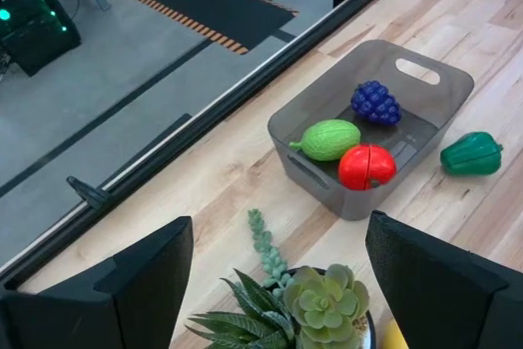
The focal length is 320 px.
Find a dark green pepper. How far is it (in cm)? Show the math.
Pixel: (471, 158)
Edges: (471, 133), (471, 174)
Span in the image = 174 - 133 = 41 px
Real span ~ 4.3 cm
Distance = focal length * real span / span in the image = 320 * 4.3 / 41 = 33.6 cm
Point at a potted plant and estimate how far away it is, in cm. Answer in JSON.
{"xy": [305, 312], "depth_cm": 24.6}
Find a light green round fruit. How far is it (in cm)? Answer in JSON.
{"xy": [331, 135], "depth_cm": 37.1}
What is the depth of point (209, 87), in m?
1.86
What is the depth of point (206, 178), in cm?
43.3
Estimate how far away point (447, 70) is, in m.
0.35
